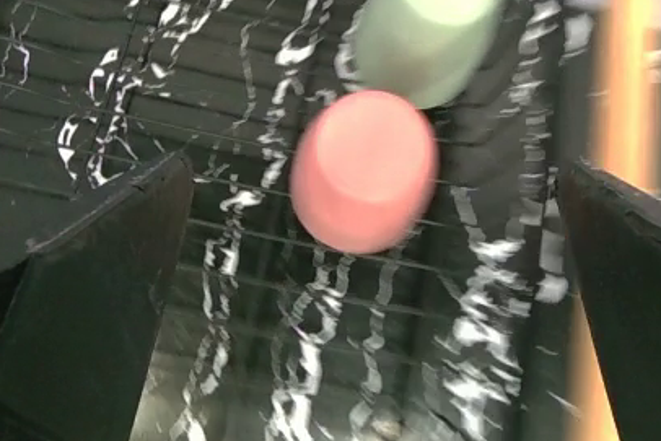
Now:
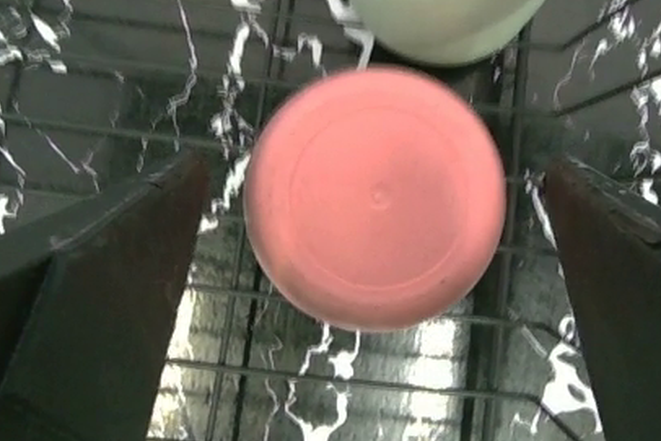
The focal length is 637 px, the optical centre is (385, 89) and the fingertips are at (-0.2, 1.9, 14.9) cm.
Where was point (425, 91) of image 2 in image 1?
[406, 108]
